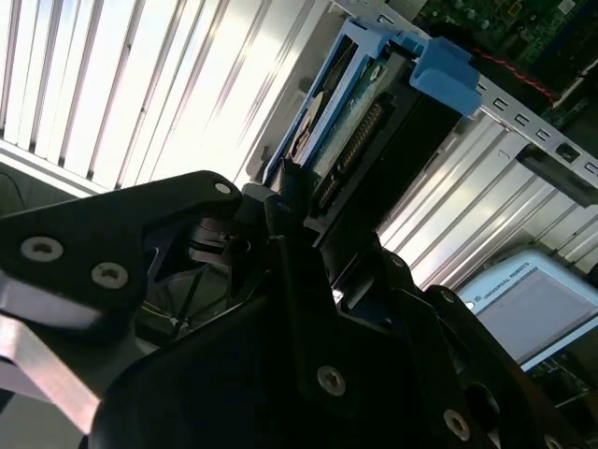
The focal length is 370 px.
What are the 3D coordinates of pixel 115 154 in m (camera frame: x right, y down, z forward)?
(-0.246, -0.092, 0.499)

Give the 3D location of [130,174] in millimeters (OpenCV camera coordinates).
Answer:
(-233, -68, 516)

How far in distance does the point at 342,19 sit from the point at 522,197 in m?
0.335

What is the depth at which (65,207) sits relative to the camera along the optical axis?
0.252 ft

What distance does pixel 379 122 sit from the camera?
10.8 centimetres

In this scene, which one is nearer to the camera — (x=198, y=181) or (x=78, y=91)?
(x=198, y=181)

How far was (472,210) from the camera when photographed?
51.6 centimetres

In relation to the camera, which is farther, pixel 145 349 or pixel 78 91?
pixel 78 91

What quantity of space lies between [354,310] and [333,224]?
2.9cm

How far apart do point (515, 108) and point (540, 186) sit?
28.0 cm

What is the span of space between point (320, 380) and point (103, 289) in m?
0.041

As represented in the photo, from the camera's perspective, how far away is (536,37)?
1.253 ft

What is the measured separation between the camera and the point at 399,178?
4.43 inches

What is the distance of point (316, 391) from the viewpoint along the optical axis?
0.202ft

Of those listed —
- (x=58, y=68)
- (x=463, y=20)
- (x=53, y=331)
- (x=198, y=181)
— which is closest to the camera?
(x=53, y=331)

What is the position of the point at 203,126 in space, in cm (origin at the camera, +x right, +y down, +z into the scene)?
(-12.0, -12.3, 47.3)

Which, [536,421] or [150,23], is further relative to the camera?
[150,23]

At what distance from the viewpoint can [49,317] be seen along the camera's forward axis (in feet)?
0.207

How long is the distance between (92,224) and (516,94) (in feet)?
1.015

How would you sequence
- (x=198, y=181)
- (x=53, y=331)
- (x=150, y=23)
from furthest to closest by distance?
(x=150, y=23)
(x=198, y=181)
(x=53, y=331)

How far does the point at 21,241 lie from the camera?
0.066 m

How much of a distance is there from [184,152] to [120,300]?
45.6 cm

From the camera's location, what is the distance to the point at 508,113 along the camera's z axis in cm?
27.2
